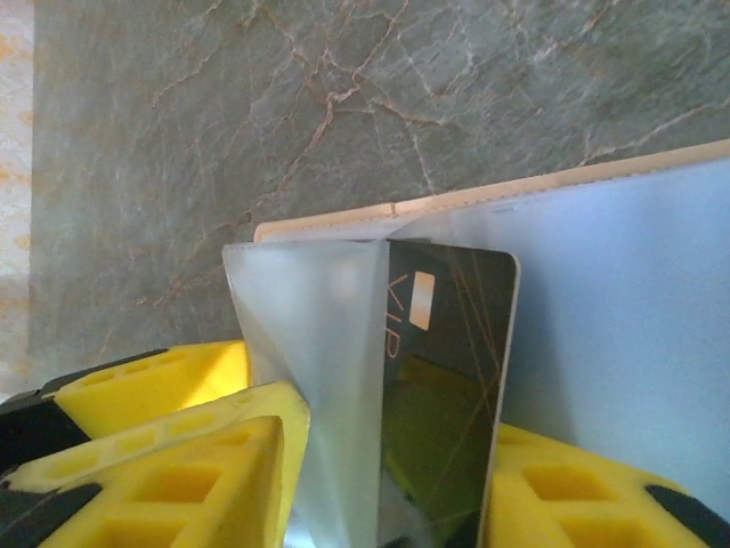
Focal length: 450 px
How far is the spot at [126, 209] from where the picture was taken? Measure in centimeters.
approx. 26.0 cm

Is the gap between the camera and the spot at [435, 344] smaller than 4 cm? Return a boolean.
false

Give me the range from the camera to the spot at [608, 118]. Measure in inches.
approx. 3.4 in

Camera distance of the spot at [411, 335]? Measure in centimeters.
approx. 9.2 cm

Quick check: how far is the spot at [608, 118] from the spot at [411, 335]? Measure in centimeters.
approx. 5.7 cm

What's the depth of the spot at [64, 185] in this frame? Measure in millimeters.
approx. 356 mm

